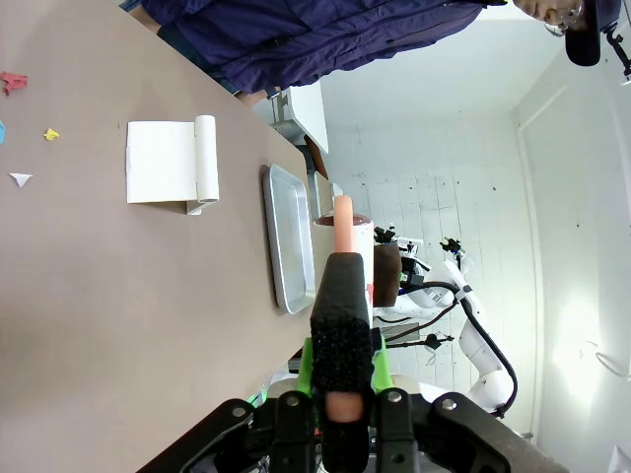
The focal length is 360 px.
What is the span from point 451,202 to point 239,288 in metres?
3.427

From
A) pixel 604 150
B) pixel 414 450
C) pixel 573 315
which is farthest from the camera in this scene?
pixel 573 315

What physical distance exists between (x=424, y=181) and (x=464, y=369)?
6.991 ft

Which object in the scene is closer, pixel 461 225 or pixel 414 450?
pixel 414 450

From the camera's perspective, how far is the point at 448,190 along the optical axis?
3.648m

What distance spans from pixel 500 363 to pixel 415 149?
3.210 metres

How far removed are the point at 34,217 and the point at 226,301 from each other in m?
0.374

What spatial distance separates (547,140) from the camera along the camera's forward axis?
268.3 centimetres

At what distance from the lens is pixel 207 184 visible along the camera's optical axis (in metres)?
0.410

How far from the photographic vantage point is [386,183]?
386.0 centimetres

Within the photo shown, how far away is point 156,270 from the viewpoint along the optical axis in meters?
0.419

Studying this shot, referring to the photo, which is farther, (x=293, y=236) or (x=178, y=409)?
(x=293, y=236)

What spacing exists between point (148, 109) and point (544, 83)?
10.792ft

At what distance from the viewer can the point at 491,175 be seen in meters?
3.495

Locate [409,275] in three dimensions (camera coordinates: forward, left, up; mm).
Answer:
(1015, -272, -98)

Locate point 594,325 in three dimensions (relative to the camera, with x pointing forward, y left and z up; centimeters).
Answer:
(213.0, -215.5, -65.2)

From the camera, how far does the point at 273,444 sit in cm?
8.2

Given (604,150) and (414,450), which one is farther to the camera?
(604,150)

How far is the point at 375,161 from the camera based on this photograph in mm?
3900

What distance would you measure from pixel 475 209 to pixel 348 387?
3.854m

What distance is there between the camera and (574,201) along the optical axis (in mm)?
2377

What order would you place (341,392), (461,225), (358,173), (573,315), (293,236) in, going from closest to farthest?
(341,392) → (293,236) → (573,315) → (461,225) → (358,173)

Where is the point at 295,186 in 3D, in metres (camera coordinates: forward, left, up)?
(1.036, 0.060, 0.160)
